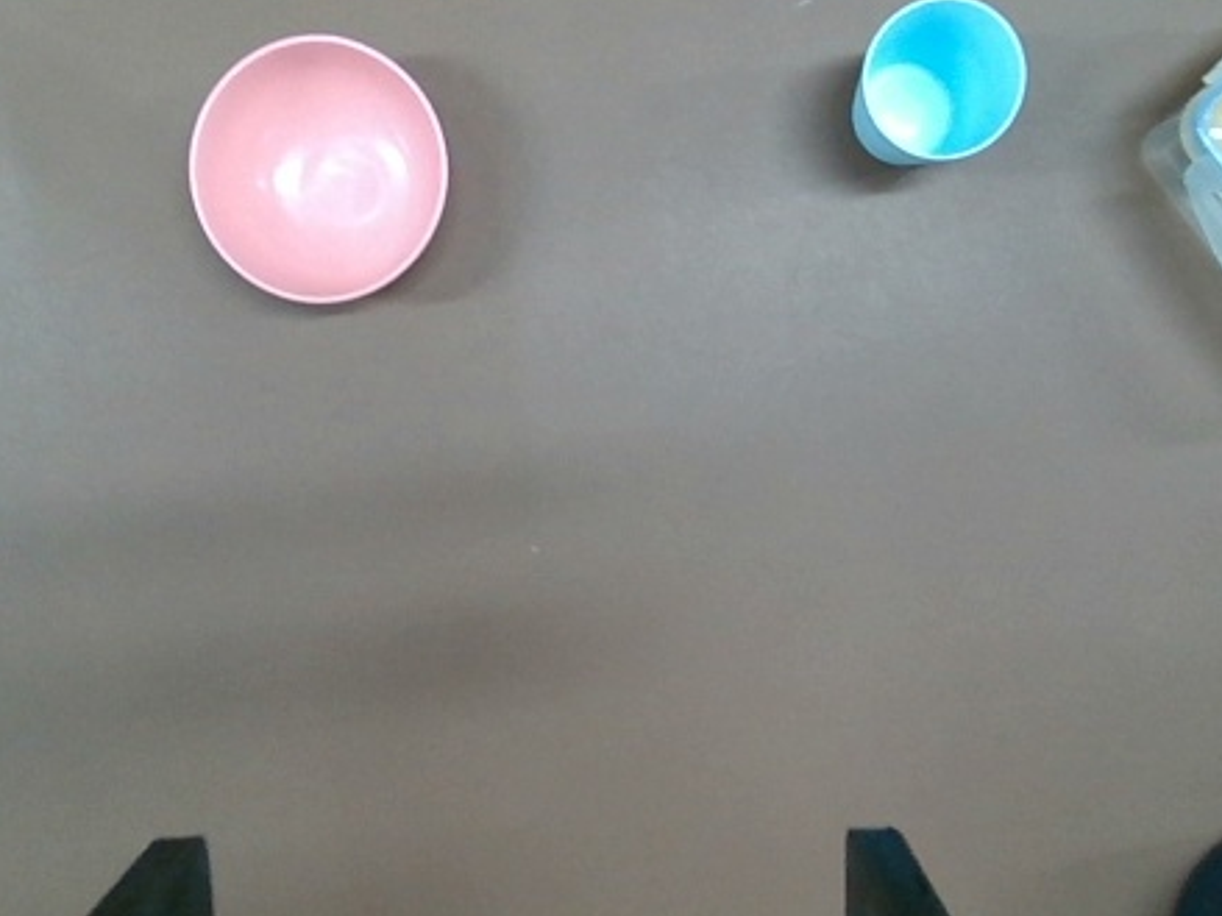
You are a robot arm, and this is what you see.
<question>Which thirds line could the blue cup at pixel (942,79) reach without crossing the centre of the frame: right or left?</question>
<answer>Right.</answer>
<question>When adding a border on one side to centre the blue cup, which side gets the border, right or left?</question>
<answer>Right.</answer>
